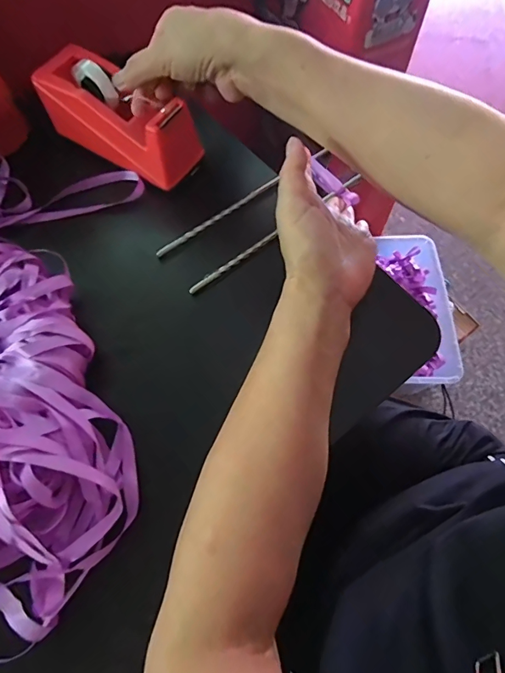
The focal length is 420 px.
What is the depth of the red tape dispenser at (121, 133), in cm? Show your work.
Edges: (34, 72), (199, 161)
Physical span ≈ 17.6 cm
Span in the image = √((199 - 34)² + (161 - 72)²) = 187 px
Depth = focal length · physical span / span in the image = 420 · 17.6 / 187 = 39.5 cm
